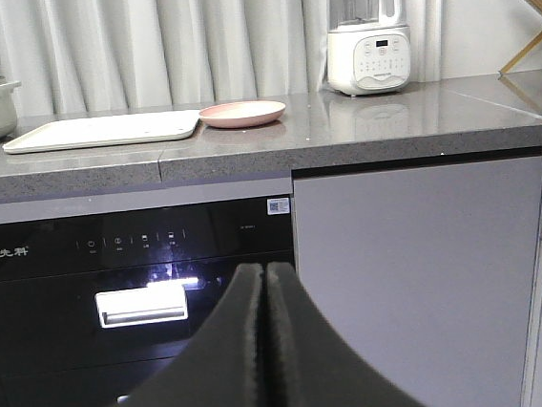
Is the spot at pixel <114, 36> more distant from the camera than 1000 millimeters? Yes
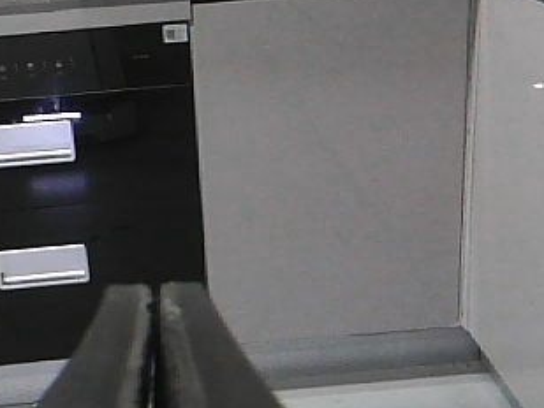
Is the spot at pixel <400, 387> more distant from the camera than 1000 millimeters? Yes
